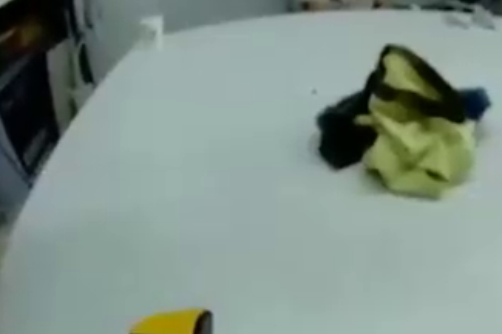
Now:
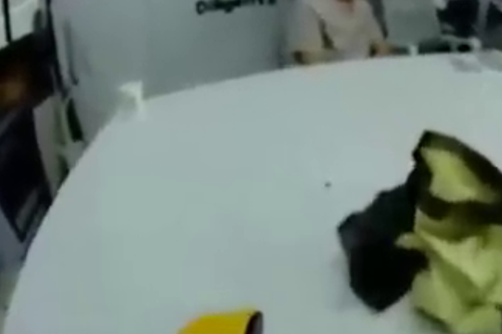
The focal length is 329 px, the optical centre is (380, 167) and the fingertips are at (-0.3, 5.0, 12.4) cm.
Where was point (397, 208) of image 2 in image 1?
[361, 98]
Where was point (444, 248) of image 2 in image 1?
[390, 124]
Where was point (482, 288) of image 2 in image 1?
[415, 155]
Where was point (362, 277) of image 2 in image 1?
[327, 143]
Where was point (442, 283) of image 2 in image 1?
[384, 147]
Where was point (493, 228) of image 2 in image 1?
[434, 119]
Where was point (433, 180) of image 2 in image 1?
[386, 74]
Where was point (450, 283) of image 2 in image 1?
[391, 149]
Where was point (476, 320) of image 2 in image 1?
[410, 179]
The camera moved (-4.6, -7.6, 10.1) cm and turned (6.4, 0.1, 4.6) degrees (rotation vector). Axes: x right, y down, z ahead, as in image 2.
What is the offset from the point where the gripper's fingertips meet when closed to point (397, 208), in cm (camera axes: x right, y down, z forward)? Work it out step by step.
In image 1: (361, 98)
Lens distortion: small
With the camera's turn undone = (361, 98) rotated by (-6.4, -0.1, -4.6) degrees = (357, 137)
Shift in y = 137 - 208 = -71 px
Pixels from centre = 137 - 167 = -30 px
Depth = (focal length * move down - pixels from centre * move ahead) / shift = (329 * (-7.6) - (-30) * 10.1) / (-71) = (-2500.4 - (-303)) / (-71) = -2197.4 / (-71) = 30.9 cm
Right of the camera = (x - centre x) * depth / focal length = (397 - 380) * 30.9 / 329 = 1.6 cm
Down from the camera = (y - centre y) * depth / focal length = (208 - 167) * 30.9 / 329 = 3.9 cm
From the fingertips = (right, down, depth) - fingertips = (1.6, 3.9, 30.9) - (-0.3, 5.0, 12.4) = (1.9, -1.1, 18.5) cm
Would the fingertips close on that exact spot? no
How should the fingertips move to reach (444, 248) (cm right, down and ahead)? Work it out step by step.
In image 1: (390, 124)
Lens distortion: small
With the camera's turn undone = (390, 124) rotated by (-6.4, -0.1, -4.6) degrees = (387, 160)
Shift in y = 160 - 248 = -88 px
Pixels from centre = 160 - 167 = -7 px
Depth = (focal length * move down - pixels from centre * move ahead) / shift = (329 * (-7.6) - (-7) * 10.1) / (-88) = (-2500.4 - (-70.7)) / (-88) = -2429.7 / (-88) = 27.6 cm
Right of the camera ~ 5.5 cm
Down from the camera ~ 7.0 cm
From the fingertips = (right, down, depth) - fingertips = (5.5, 7.0, 27.6) - (-0.3, 5.0, 12.4) = (5.8, 2.0, 15.2) cm
Would the fingertips close on that exact spot? no
